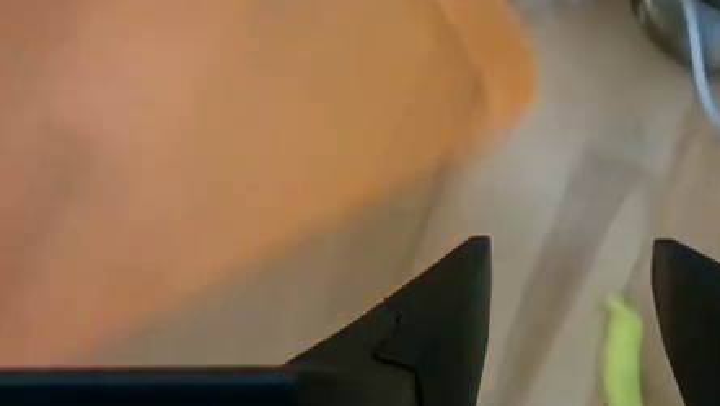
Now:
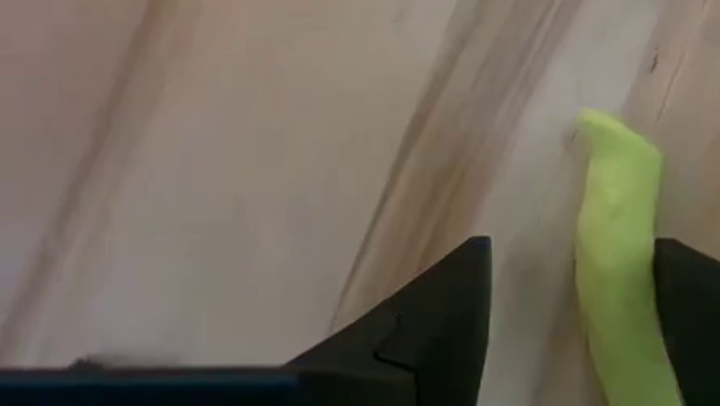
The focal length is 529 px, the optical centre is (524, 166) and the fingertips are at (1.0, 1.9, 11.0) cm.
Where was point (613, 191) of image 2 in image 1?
[619, 337]
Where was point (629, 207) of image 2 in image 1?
[625, 347]
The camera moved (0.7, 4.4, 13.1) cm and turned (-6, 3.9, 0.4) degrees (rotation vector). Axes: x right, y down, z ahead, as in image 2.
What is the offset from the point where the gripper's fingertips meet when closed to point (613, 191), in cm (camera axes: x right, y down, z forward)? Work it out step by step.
In image 1: (619, 337)
Lens distortion: small
Without the rotation = (619, 337) rotated by (6, -3.9, -0.4) degrees = (581, 276)
Disparity in y = 276 - 191 = 85 px
Pixels from centre = 276 - 166 = 110 px
Depth = (focal length × move down - pixels from centre × move ahead) / disparity = (529 × 4.4 - 110 × 13.1) / 85 = (2327.6 - 1441) / 85 = 886.6 / 85 = 10.4 cm
Right of the camera = (x - centre x) × depth / focal length = (613 - 524) × 10.4 / 529 = 1.7 cm
Down from the camera = (y - centre y) × depth / focal length = (191 - 166) × 10.4 / 529 = 0.5 cm
Offset = (right, down, depth) - fingertips = (1.7, 0.5, 10.4) - (1.0, 1.9, 11.0) = (0.7, -1.4, -0.6) cm
Between the fingers? maybe
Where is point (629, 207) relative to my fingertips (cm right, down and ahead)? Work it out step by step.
In image 1: (625, 347)
Lens distortion: small
Without the rotation = (625, 347) rotated by (6, -3.9, -0.4) degrees = (587, 285)
Disparity in y = 285 - 207 = 78 px
Pixels from centre = 285 - 166 = 119 px
Depth = (focal length × move down - pixels from centre × move ahead) / disparity = (529 × 4.4 - 119 × 13.1) / 78 = (2327.6 - 1558.9) / 78 = 768.7 / 78 = 9.9 cm
Right of the camera = (x - centre x) × depth / focal length = (629 - 524) × 9.9 / 529 = 2.0 cm
Down from the camera = (y - centre y) × depth / focal length = (207 - 166) × 9.9 / 529 = 0.8 cm
Offset = (right, down, depth) - fingertips = (2.0, 0.8, 9.9) - (1.0, 1.9, 11.0) = (1.0, -1.1, -1.1) cm
Between the fingers? maybe
